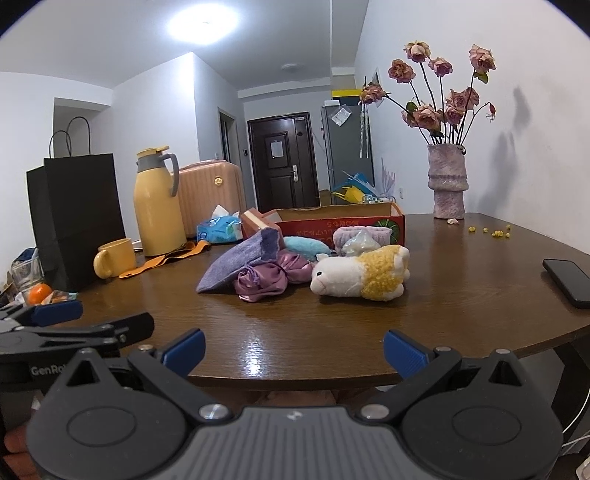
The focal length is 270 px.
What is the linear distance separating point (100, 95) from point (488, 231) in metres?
4.174

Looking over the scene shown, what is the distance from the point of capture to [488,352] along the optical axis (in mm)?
192

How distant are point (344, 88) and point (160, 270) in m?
3.902

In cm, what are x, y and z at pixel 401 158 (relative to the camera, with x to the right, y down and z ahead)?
(80.6, -82.6, 189.0)

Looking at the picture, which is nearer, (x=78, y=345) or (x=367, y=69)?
(x=78, y=345)

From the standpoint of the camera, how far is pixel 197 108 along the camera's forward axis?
8.727 ft

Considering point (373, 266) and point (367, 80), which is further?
point (367, 80)

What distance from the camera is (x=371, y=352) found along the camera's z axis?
0.748 feet

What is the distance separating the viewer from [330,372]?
0.210 m

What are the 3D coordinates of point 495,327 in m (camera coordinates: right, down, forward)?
(0.205, 0.063, 0.223)

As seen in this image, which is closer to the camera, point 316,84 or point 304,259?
point 304,259

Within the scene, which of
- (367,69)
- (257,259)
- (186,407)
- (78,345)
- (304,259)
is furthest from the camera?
(367,69)

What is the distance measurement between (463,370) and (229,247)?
0.659 metres

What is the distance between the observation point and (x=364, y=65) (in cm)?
240.8

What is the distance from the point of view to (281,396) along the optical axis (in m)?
0.210

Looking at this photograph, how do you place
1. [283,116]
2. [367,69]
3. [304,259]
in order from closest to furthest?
[304,259]
[367,69]
[283,116]

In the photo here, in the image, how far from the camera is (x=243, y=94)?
4.154 m

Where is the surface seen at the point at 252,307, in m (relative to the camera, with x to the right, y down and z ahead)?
(-0.056, 0.051, 0.343)

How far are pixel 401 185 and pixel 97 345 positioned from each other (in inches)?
87.30

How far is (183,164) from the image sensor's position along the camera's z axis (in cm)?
279.1

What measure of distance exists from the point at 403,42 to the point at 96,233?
1.870m

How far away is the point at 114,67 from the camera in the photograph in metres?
2.074

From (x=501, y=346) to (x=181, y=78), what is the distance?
141.18 inches
